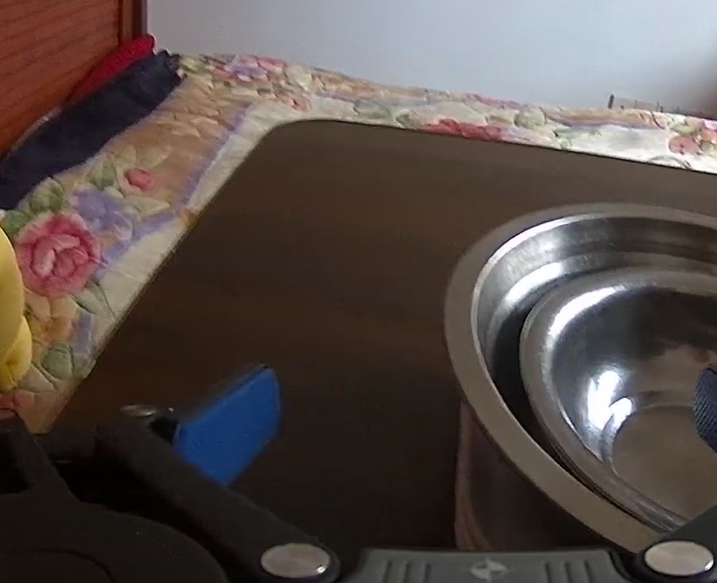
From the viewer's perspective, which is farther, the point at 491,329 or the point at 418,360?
the point at 418,360

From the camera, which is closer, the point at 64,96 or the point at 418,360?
the point at 418,360

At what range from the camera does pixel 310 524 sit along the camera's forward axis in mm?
212

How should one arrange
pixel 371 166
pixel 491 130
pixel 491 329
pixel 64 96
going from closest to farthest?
pixel 491 329 < pixel 371 166 < pixel 64 96 < pixel 491 130

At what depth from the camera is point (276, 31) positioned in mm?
2122

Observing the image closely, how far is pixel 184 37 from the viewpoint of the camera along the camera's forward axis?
85.42 inches

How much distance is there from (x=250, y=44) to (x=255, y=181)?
1922mm

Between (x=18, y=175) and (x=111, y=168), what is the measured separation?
0.135 meters

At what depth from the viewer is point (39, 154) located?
83.2 centimetres

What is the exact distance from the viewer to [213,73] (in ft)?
4.287

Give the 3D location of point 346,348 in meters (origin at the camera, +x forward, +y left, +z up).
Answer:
(0.289, 0.005, -0.025)

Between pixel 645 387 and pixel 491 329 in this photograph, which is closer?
pixel 491 329

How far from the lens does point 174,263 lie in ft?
1.121

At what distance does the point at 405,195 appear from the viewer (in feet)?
1.390

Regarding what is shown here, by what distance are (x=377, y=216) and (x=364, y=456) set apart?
19.0 cm

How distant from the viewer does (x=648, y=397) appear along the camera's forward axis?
0.700 feet

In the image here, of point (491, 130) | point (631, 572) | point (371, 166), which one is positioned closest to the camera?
point (631, 572)

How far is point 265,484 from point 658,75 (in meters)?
2.212

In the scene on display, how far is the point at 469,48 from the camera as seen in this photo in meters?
2.060

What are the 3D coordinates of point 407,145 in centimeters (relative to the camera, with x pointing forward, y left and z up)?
(49.8, -3.7, 11.2)

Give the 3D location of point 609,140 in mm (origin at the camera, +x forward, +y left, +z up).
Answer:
(1311, -535, 325)

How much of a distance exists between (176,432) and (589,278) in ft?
0.508

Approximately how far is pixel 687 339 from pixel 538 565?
18.3 cm
